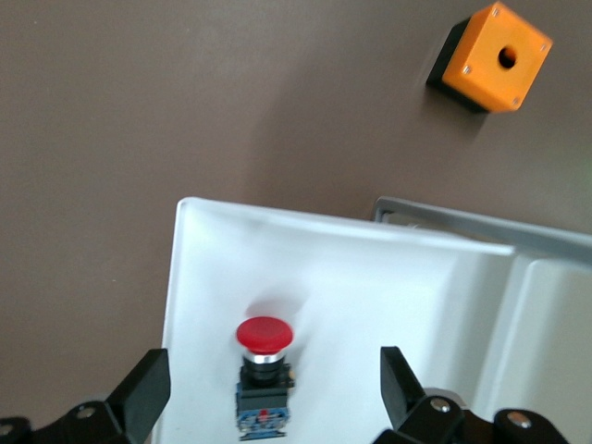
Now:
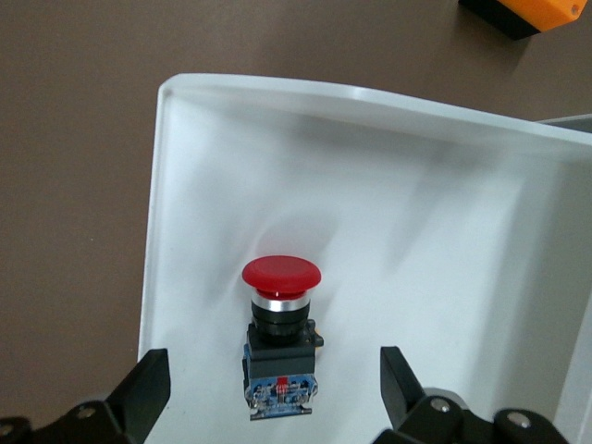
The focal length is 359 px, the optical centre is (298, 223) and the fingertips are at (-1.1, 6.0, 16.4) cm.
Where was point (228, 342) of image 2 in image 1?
[224, 382]
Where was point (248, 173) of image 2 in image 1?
[241, 259]
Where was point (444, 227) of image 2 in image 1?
[391, 295]
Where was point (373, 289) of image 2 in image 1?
[334, 341]
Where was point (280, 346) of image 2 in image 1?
[263, 386]
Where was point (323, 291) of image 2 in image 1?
[296, 343]
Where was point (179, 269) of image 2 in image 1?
[189, 327]
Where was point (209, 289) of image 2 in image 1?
[210, 342]
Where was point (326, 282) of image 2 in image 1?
[298, 337]
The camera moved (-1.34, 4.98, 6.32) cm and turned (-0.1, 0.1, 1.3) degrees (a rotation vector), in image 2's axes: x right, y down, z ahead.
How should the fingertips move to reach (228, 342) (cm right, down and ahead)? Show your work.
Same point in image 1: (224, 382)
Lens distortion: small
Without the rotation = (224, 382) rotated by (0.1, -0.1, -1.3) degrees = (227, 383)
Disparity in y = 383 - 342 = 41 px
Pixels from centre = 383 - 223 = 160 px
Depth = (focal length * move down - pixels from centre * move ahead) / disparity = (359 * 4.98 - 160 * 6.32) / 41 = (1787.82 - 1011.2) / 41 = 776.62 / 41 = 18.9 cm
Right of the camera = (x - centre x) * depth / focal length = (228 - 298) * 18.9 / 359 = -3.7 cm
Down from the camera = (y - centre y) * depth / focal length = (342 - 223) * 18.9 / 359 = 6.3 cm
Offset = (right, down, depth) - fingertips = (-3.7, 6.3, 18.9) - (-1.1, 6.0, 16.4) = (-2.6, 0.3, 2.5) cm
Is that point where the fingertips would close? no
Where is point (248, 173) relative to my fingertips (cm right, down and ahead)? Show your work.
Same point in image 1: (241, 259)
Lens distortion: small
Without the rotation = (241, 259) rotated by (0.1, -0.1, -1.3) degrees = (241, 260)
Disparity in y = 260 - 173 = 87 px
Pixels from centre = 260 - 223 = 37 px
Depth = (focal length * move down - pixels from centre * move ahead) / disparity = (359 * 4.98 - 37 * 6.32) / 87 = (1787.82 - 233.84) / 87 = 1553.98 / 87 = 17.9 cm
Right of the camera = (x - centre x) * depth / focal length = (248 - 298) * 17.9 / 359 = -2.5 cm
Down from the camera = (y - centre y) * depth / focal length = (173 - 223) * 17.9 / 359 = -2.5 cm
Offset = (right, down, depth) - fingertips = (-2.5, -2.5, 17.9) - (-1.1, 6.0, 16.4) = (-1.4, -8.5, 1.5) cm
Is that point where the fingertips would close? no
